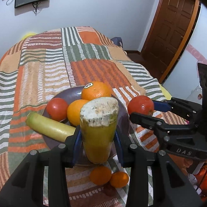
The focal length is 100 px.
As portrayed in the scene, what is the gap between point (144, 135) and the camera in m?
0.21

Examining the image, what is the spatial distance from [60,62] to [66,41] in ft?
0.57

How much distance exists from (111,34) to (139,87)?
1451 mm

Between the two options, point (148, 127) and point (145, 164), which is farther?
point (148, 127)

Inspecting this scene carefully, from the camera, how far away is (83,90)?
0.21 meters

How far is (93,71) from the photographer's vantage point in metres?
0.31

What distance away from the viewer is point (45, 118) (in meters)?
0.15

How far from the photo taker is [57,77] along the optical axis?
269 millimetres

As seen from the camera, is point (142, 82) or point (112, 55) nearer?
point (142, 82)

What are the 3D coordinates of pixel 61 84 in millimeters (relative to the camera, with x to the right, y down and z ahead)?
(-119, -53, 255)

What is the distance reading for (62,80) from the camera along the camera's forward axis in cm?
26.5

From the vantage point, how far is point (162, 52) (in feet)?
4.78

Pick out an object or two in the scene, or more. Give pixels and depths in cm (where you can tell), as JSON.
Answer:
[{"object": "dark purple plate", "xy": [66, 95], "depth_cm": 22.9}, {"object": "door", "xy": [171, 31]}, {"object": "striped patchwork bedspread", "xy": [34, 71], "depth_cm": 24.9}]

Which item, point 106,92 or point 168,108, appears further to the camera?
point 106,92

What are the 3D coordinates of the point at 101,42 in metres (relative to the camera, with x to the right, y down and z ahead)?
(-0.008, -0.352, 0.486)

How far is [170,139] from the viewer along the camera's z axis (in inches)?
3.22

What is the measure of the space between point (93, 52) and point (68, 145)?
40.3 centimetres

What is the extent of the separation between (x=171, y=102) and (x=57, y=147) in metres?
0.18
